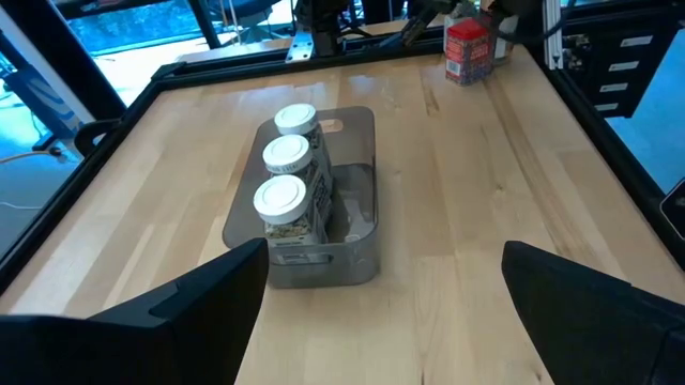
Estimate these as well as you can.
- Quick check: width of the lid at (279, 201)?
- 1.6 inches.
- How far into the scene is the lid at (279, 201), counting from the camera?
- 11.0 inches.
